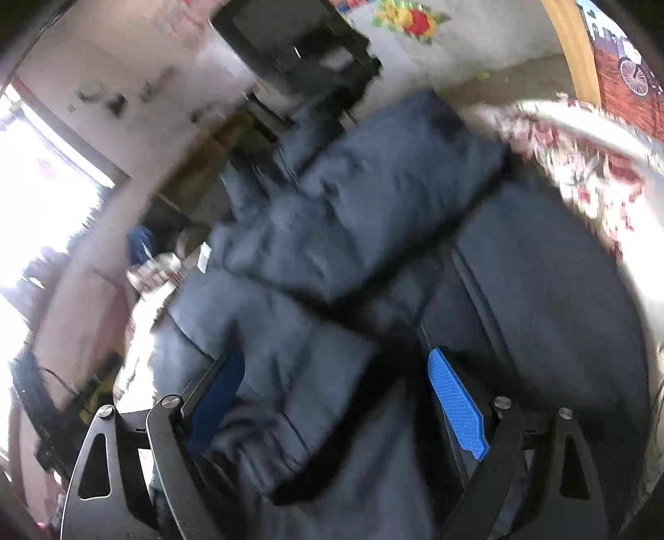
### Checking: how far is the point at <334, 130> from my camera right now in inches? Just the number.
13.1

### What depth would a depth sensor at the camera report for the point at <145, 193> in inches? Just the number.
40.6

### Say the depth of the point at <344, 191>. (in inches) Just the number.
8.8

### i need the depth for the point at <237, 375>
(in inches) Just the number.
4.0

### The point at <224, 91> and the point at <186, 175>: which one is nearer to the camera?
point at <186, 175>

